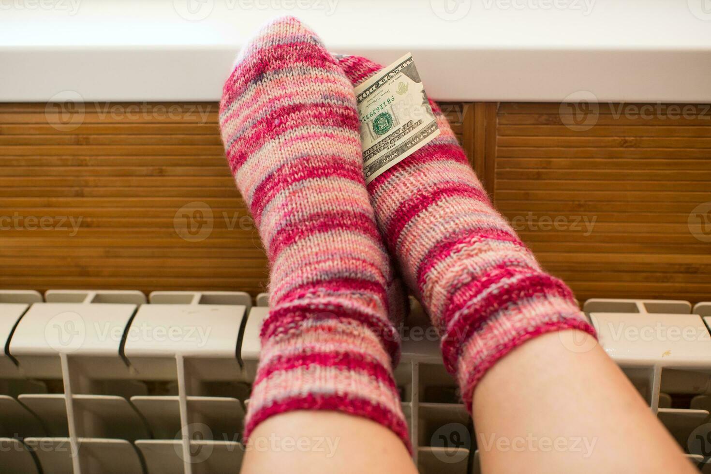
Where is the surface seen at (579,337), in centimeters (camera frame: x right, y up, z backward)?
(17, -8, -42)

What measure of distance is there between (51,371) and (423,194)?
0.44 meters

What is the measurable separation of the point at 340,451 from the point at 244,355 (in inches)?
7.9

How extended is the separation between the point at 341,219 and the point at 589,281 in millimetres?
304

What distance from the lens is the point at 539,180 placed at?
2.01 ft

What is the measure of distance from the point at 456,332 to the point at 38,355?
0.42 meters

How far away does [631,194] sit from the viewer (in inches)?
24.2

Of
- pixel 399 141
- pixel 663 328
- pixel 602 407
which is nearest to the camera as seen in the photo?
pixel 602 407

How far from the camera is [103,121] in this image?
61cm

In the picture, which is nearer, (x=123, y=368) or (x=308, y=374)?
(x=308, y=374)

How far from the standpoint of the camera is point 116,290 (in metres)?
0.66

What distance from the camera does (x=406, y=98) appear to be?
0.60m

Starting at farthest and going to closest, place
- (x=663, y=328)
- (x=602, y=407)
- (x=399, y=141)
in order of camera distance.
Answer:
(x=399, y=141) → (x=663, y=328) → (x=602, y=407)

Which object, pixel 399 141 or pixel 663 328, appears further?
pixel 399 141

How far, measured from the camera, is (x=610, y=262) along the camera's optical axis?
0.64 metres

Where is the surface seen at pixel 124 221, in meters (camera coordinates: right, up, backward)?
(-0.27, 0.02, -0.65)

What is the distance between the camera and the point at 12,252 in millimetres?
674

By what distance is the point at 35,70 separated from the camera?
1.93 feet

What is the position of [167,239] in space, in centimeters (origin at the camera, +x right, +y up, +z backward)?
(-22, 0, -66)

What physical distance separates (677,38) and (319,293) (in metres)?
0.45

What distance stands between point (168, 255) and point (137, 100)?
18 centimetres

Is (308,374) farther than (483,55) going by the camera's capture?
No

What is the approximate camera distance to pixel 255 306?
66 centimetres
